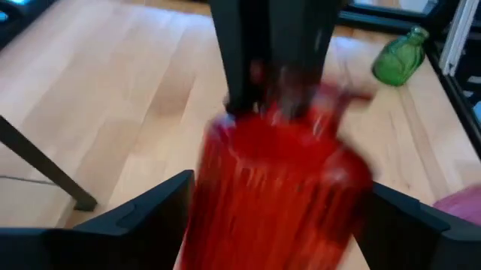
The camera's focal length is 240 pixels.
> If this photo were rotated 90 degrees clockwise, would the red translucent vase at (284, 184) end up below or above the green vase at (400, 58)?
above
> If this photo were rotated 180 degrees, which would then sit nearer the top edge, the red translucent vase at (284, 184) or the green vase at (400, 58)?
the red translucent vase
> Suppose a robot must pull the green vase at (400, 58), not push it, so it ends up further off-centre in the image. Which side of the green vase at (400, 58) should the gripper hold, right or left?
right
